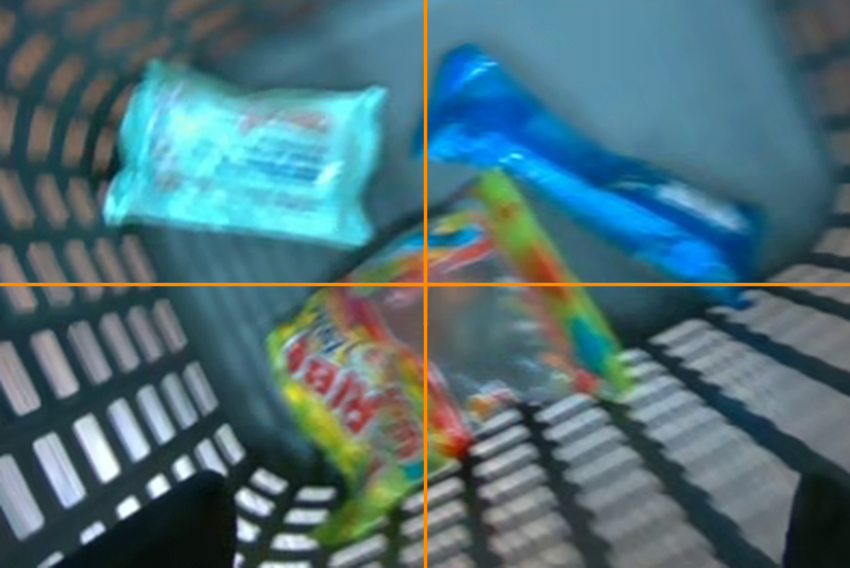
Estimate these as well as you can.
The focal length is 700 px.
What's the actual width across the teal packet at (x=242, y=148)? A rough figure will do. 7 centimetres
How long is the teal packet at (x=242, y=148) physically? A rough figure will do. 13 centimetres
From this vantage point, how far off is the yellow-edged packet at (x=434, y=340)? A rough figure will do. 35 centimetres
